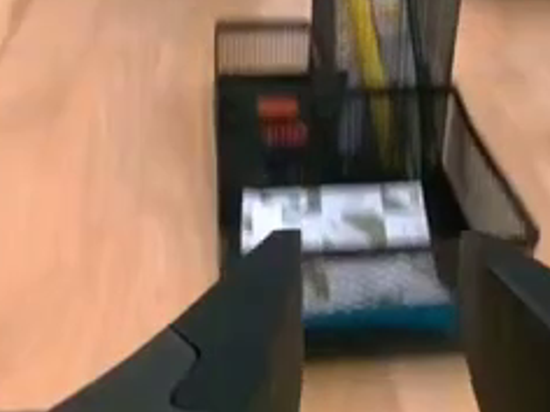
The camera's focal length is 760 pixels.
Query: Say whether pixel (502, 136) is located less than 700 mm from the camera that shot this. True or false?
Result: True.
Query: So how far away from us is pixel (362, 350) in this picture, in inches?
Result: 10.5 in.
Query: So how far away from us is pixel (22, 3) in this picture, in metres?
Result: 0.515 m.
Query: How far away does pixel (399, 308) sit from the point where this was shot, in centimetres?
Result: 26.3 cm.
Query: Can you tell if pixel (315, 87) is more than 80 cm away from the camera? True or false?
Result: False.
